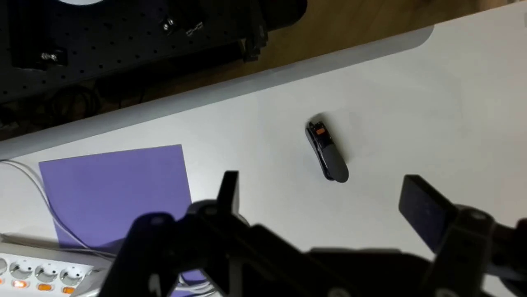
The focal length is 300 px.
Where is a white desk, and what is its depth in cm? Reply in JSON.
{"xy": [411, 103], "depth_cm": 64.0}
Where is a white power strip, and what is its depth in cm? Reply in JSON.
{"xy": [32, 267], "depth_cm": 56.2}
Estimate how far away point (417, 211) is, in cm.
14.4
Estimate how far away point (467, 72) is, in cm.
64.7
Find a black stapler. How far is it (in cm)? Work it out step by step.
Position in the image: (327, 152)
Opposite edges: (314, 123), (340, 182)
Span in the image = √((340 − 314)² + (182 − 123)²) = 64 px
Real span ≈ 12.6 cm
Distance from the camera = focal length × real span ÷ span in the image = 300 × 12.6 ÷ 64 = 59.1 cm
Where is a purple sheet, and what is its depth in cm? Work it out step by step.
Position in the image: (119, 185)
Opposite edges: (51, 211), (189, 192)
Span in the image = √((189 − 51)² + (211 − 192)²) = 139 px
Real span ≈ 25.8 cm
Distance from the camera = focal length × real span ÷ span in the image = 300 × 25.8 ÷ 139 = 55.7 cm
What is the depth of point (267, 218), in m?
0.64
